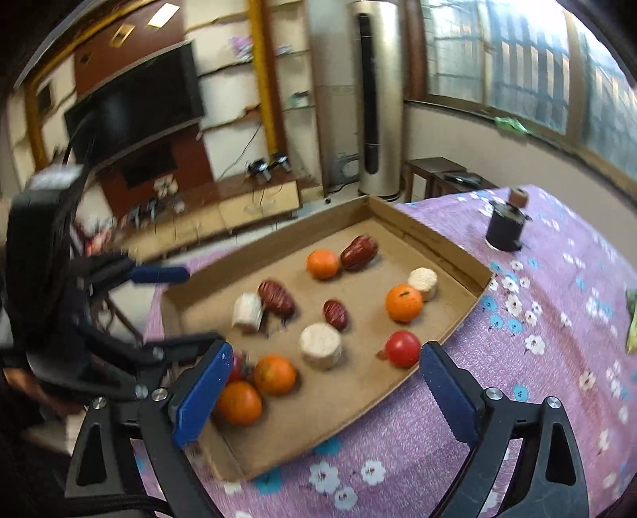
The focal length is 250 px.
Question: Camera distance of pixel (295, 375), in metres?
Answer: 0.196

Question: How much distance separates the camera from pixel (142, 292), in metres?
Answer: 1.441

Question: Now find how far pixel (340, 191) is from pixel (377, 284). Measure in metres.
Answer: 2.073

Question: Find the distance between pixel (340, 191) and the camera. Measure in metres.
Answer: 2.181

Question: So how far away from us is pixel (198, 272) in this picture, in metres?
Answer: 0.244

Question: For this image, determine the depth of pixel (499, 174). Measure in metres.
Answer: 1.097

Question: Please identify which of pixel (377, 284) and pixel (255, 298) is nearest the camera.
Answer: pixel (255, 298)

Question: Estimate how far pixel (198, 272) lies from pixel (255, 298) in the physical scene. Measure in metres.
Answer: 0.079

